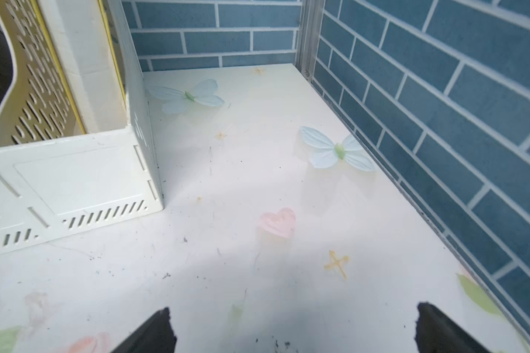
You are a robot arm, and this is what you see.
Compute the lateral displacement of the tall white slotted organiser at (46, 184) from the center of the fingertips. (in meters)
left: 0.179 metres
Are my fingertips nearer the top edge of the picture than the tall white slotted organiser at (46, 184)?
no
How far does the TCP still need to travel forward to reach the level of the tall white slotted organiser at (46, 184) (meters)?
approximately 0.097 metres
